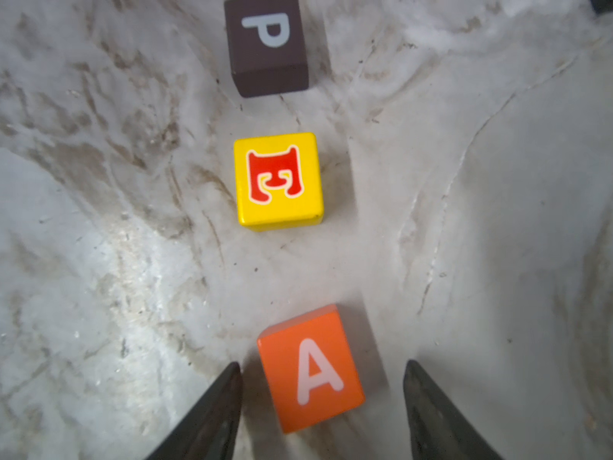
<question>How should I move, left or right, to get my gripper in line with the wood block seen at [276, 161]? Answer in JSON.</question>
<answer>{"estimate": "left"}</answer>
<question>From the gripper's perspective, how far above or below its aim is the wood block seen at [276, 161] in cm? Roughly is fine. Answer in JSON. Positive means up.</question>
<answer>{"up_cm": 7}</answer>
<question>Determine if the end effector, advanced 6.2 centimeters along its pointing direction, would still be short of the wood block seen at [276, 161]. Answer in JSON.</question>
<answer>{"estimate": false}</answer>
